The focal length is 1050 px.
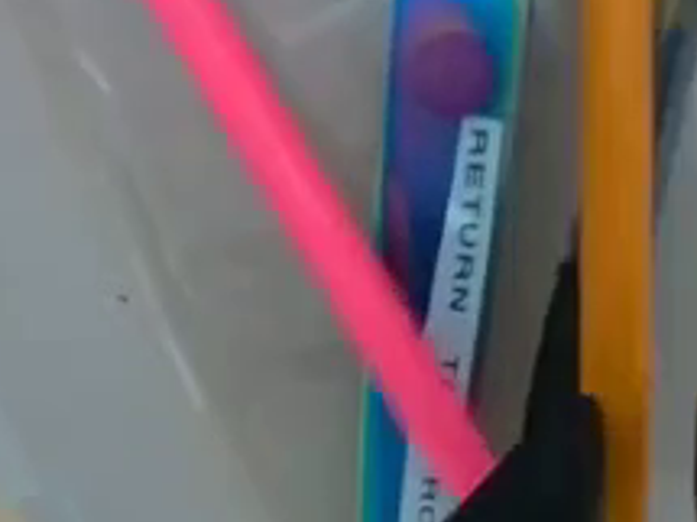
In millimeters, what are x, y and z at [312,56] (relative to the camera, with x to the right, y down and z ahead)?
(-8, -53, 277)

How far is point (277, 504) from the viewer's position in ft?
0.953

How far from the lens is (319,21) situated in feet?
0.906

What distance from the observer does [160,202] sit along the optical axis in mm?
285

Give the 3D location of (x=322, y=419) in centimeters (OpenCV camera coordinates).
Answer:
(-0.6, 4.3, 28.7)

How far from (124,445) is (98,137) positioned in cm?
8.1

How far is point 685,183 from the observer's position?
27.2 centimetres

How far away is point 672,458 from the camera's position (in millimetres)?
278

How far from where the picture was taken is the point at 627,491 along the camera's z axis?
0.339 ft

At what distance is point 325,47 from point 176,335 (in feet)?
0.279

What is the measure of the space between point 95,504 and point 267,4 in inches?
5.48

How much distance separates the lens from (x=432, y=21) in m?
0.119

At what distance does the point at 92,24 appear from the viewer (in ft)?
0.924
